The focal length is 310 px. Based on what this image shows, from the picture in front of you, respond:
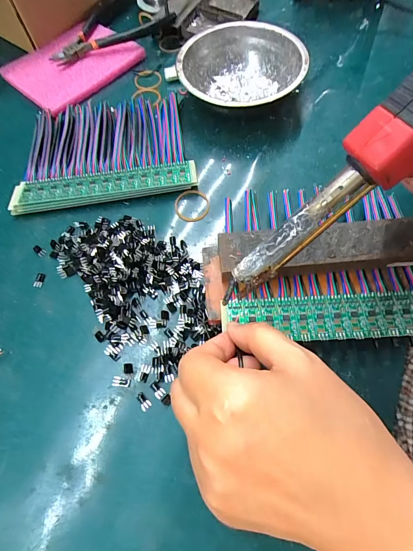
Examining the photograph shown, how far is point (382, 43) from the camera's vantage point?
1.195 ft

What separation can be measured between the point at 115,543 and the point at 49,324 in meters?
0.151

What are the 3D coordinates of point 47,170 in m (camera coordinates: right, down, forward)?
(-0.154, -0.102, 0.301)

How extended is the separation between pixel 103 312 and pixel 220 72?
301 millimetres

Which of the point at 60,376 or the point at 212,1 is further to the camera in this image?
the point at 212,1

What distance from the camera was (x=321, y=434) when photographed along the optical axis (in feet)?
0.427

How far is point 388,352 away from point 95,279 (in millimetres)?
230

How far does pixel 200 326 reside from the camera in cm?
23.6

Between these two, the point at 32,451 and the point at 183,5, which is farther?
the point at 183,5

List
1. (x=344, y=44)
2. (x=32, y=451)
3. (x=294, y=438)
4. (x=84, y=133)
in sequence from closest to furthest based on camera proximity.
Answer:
(x=294, y=438) → (x=32, y=451) → (x=84, y=133) → (x=344, y=44)

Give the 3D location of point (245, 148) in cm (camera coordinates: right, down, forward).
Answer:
(3.9, -12.8, 31.2)

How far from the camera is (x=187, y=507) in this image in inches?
7.78

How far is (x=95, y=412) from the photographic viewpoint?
0.721 feet

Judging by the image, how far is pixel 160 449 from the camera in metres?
0.210

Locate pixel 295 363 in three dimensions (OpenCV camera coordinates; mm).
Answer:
(45, 45, 160)

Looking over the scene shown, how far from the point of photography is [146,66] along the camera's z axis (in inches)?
14.72

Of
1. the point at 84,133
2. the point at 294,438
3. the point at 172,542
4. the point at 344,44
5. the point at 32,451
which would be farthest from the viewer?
the point at 344,44

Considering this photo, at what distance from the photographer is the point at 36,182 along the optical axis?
0.966 feet

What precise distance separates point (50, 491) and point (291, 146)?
0.339m

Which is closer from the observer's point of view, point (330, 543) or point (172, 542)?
point (330, 543)

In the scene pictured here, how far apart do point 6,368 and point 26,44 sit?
15.76 inches

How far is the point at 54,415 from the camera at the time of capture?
22.0cm

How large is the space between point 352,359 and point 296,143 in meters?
0.210
